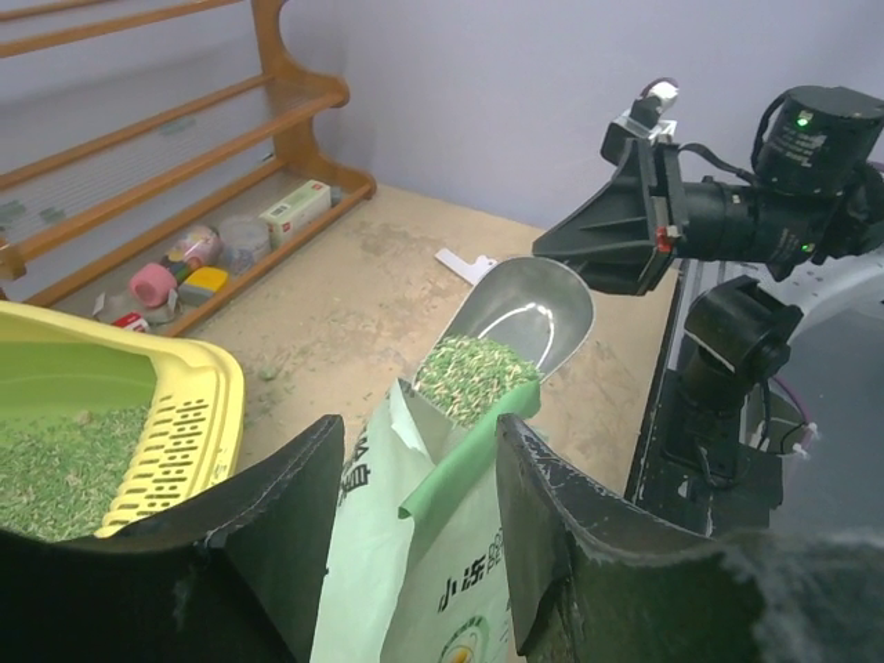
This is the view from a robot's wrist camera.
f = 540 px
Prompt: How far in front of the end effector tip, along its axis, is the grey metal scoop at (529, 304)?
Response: Projected onto the approach axis, the distance from the fingertips to the grey metal scoop at (529, 304) comes to 19.1cm.

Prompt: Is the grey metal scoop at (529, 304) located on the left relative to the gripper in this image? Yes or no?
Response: no

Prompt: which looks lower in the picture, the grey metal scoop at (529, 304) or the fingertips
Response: In the picture, the fingertips appear lower than the grey metal scoop at (529, 304).

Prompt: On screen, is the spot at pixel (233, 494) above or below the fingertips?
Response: In the picture, the spot at pixel (233, 494) is below the fingertips.

